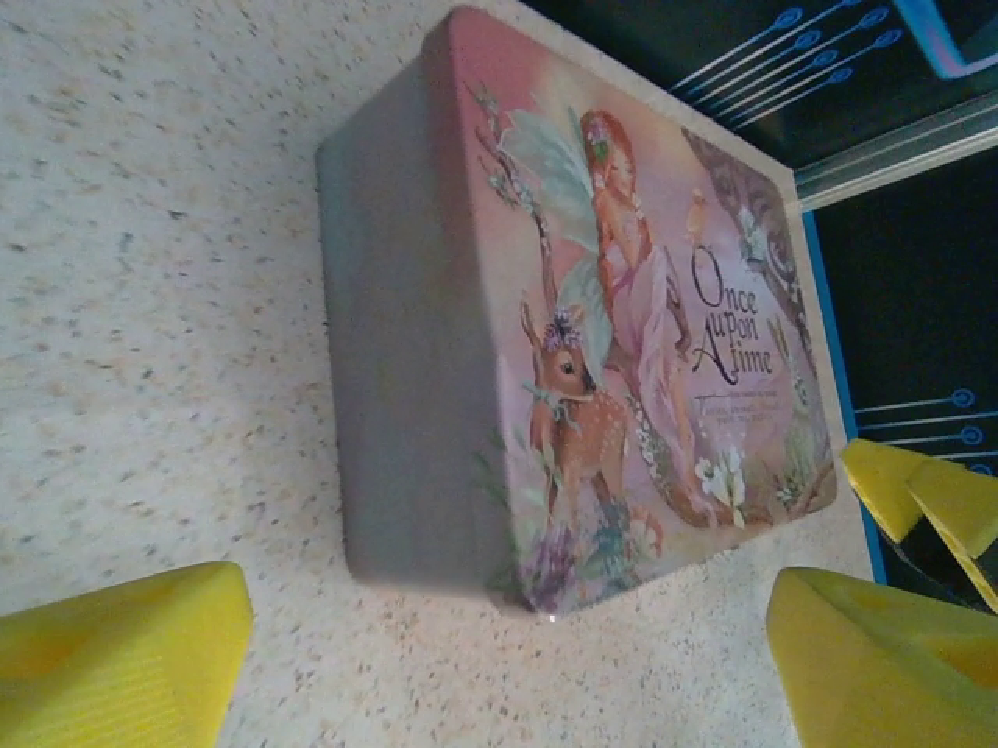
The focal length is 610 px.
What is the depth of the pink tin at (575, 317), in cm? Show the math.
Real size ~ 17.4 cm
Edge pixels: (555, 55), (597, 601)
Size in pixels = sqrt((597 - 555)**2 + (601 - 55)**2) = 548 px
Distance from the camera = focal length * real size / size in pixels = 610 * 17.4 / 548 = 19.4 cm
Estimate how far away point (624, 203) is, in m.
0.217
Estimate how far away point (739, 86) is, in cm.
49.3
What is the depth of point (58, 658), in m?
0.070
